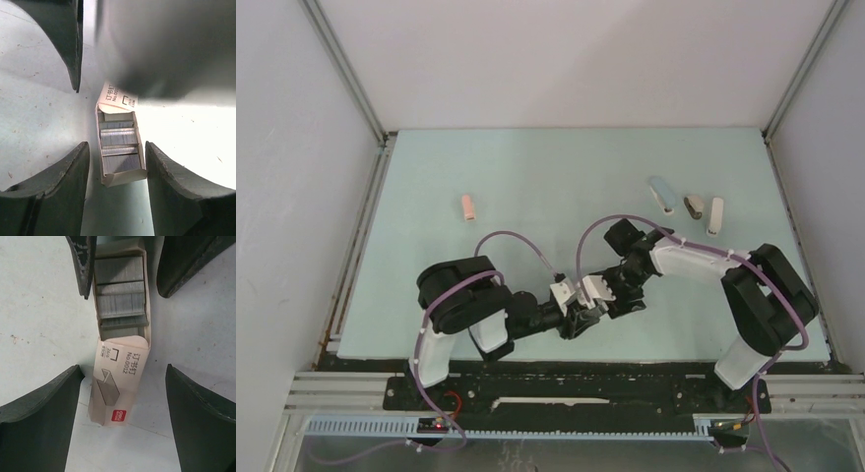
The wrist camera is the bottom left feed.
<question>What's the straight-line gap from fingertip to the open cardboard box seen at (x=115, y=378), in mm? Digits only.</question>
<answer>20</answer>
